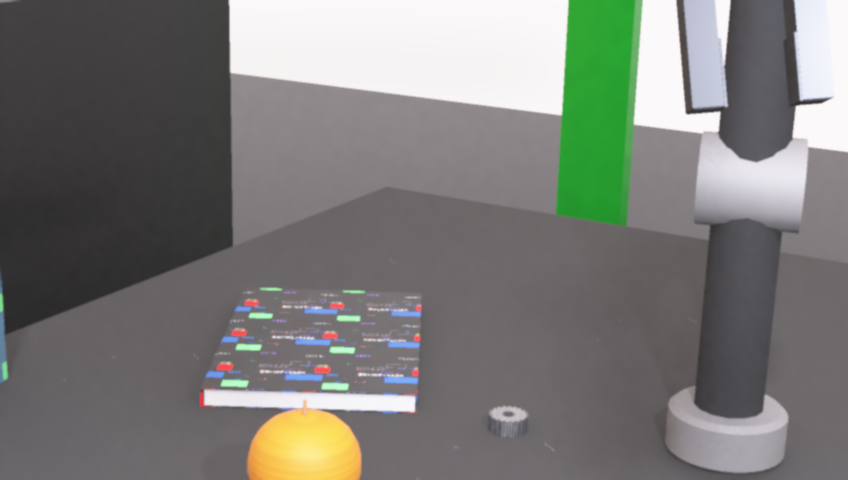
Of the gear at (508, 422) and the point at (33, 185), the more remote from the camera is the point at (33, 185).
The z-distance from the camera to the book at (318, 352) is 41 in.
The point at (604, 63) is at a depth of 82 in.
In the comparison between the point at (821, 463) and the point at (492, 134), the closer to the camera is the point at (821, 463).
